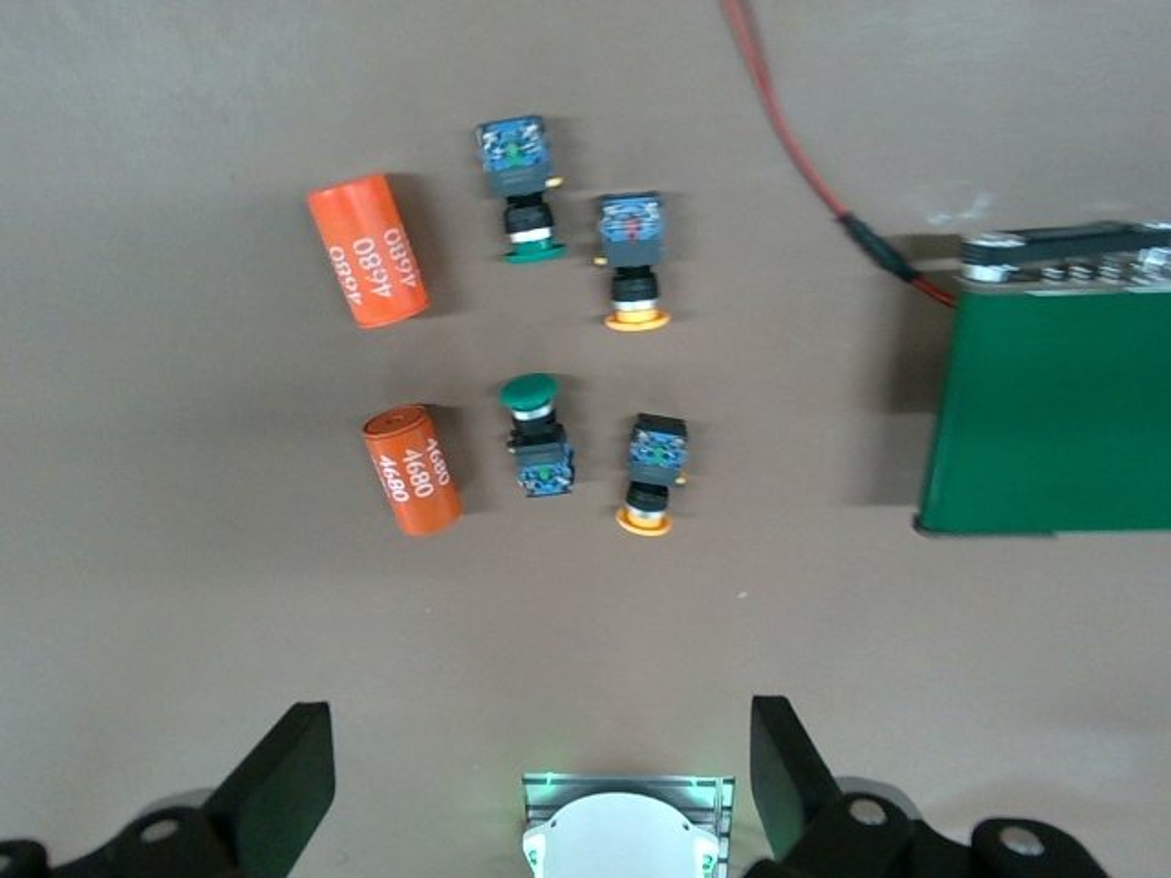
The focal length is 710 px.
The width of the orange cylinder at (355,214) is 4.5 centimeters.
Measured along its longest side, the orange cylinder at (355,214) is about 7.9 centimeters.
